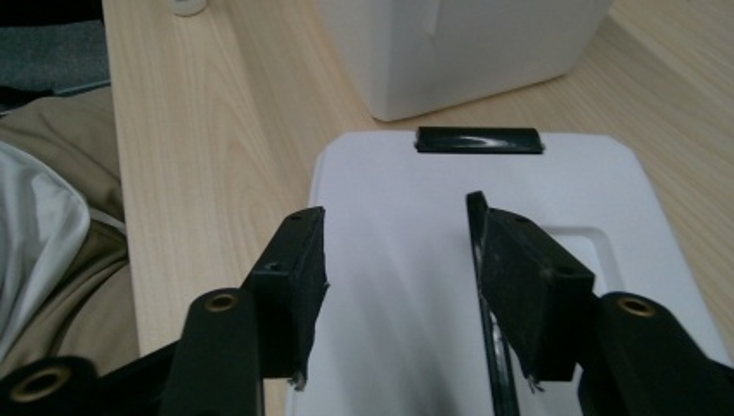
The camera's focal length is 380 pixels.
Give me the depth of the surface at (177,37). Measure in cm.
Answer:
About 30.0 cm
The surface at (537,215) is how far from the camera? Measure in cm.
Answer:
About 18.5 cm
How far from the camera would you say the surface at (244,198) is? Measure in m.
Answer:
About 0.223 m
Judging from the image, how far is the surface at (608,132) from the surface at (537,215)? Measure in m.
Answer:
About 0.113 m
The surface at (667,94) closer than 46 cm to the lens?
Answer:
Yes
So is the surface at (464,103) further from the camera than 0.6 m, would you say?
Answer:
No
